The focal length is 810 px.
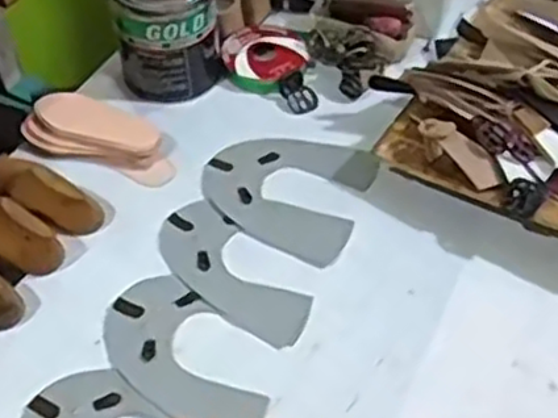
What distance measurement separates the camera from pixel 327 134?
0.889 metres

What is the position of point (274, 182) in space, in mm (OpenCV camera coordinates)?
(-3, -29, 844)

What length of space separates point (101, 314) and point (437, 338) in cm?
30.2

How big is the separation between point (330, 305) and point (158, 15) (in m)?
0.344

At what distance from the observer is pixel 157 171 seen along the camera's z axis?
2.760 feet

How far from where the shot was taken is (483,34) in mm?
909

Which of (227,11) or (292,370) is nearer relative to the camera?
(292,370)

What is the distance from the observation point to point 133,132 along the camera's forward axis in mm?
857

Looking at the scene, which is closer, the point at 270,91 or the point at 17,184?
the point at 17,184

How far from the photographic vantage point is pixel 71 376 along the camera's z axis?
70.8cm

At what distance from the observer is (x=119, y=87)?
0.931 metres

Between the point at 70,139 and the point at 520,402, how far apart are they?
0.512 metres

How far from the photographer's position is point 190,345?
72.4 centimetres

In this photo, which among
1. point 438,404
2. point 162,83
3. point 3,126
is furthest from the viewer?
point 3,126

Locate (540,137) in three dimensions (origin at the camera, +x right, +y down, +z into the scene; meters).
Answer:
(0.259, -0.071, 0.775)

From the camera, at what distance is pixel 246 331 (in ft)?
2.398

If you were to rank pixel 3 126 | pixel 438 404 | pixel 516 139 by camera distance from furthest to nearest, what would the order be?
pixel 3 126
pixel 516 139
pixel 438 404

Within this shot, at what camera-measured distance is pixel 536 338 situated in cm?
72.6

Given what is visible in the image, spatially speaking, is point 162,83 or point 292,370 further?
point 162,83

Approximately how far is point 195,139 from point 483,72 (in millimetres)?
314

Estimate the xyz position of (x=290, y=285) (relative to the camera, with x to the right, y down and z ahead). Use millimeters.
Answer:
(12, 71, 764)

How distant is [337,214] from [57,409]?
314 millimetres

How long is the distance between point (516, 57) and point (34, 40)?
985 millimetres
